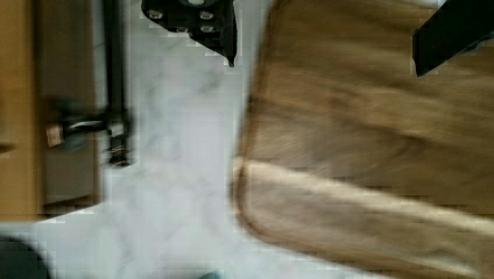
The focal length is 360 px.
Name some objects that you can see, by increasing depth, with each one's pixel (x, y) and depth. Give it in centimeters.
1. wooden drawer: [46, 48]; 31.1 cm
2. black round object: [18, 260]; 38.3 cm
3. wooden tray: [348, 156]; 39.6 cm

